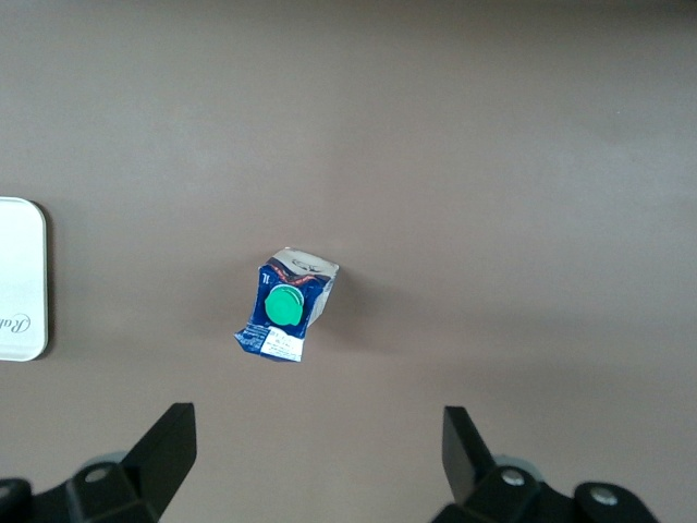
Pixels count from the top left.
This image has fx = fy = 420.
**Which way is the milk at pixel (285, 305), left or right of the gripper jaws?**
left

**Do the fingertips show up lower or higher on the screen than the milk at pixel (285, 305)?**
lower

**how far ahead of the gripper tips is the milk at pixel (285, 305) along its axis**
0.199 meters

